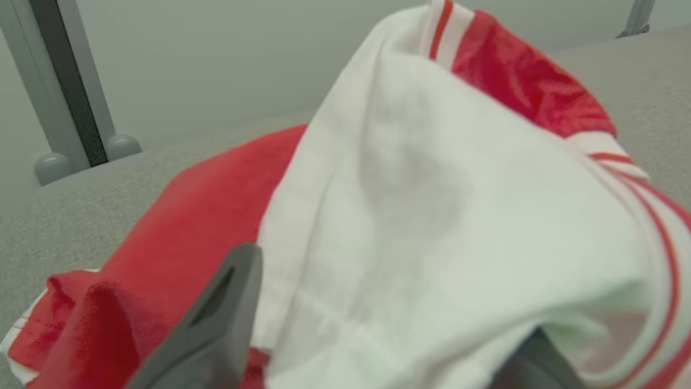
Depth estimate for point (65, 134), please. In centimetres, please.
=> It's 60.8 centimetres away.
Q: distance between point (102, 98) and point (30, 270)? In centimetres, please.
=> Roughly 37.6 centimetres in a straight line.
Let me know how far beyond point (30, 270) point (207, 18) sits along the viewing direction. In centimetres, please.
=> 34.1 centimetres behind.
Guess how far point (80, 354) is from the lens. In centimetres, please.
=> I'd say 12.9 centimetres.
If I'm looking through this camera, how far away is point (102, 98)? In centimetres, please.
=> Roughly 60.9 centimetres.
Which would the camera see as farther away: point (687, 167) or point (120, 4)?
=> Point (120, 4) is the more distant one.
